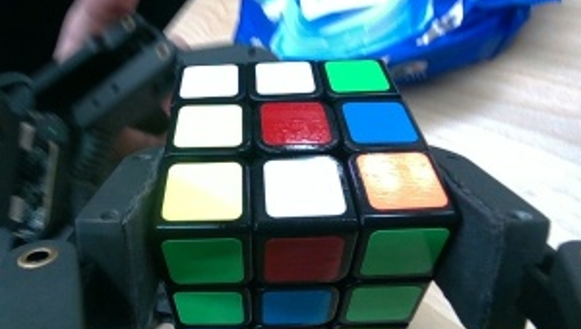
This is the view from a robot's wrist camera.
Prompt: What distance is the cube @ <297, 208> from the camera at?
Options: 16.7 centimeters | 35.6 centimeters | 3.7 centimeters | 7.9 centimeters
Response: 7.9 centimeters

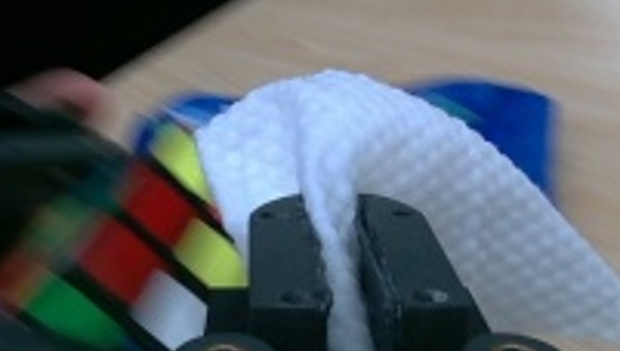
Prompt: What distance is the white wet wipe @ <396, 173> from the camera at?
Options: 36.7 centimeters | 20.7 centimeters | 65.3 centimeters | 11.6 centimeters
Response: 11.6 centimeters

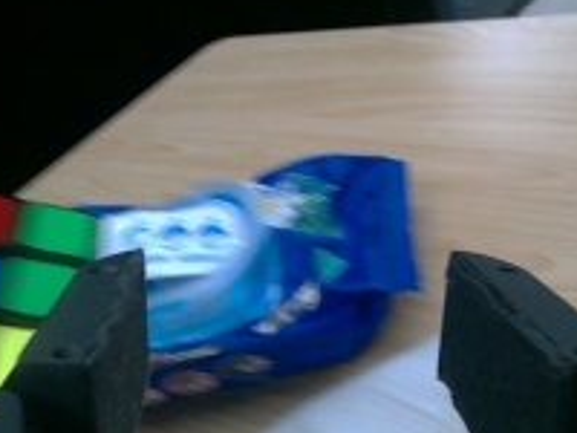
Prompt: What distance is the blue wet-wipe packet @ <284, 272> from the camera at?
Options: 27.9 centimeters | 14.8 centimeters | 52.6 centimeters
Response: 27.9 centimeters

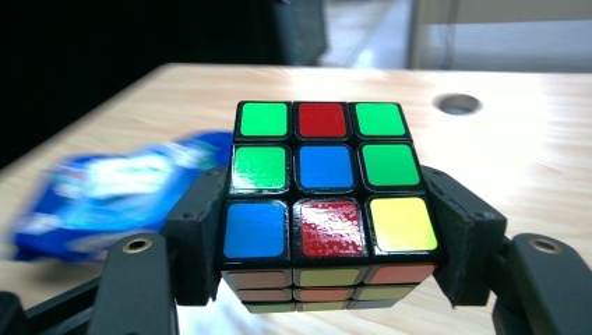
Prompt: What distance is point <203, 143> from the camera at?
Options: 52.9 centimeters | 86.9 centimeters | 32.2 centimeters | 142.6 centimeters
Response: 32.2 centimeters

